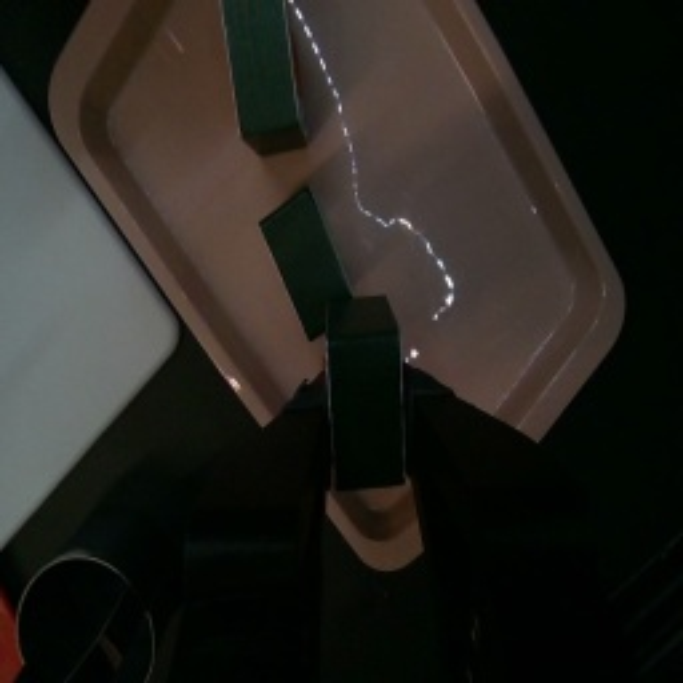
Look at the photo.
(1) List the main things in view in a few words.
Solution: Green blocks, pinkish tray, white board, gripper
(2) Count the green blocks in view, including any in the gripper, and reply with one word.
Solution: Three
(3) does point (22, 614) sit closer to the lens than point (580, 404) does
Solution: Yes.
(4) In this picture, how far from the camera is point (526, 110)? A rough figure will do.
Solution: Around 17cm.
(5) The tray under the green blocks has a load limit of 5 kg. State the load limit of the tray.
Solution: The tray's load limit is 5 kg.
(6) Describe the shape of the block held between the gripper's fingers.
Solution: Rectangular, like a box
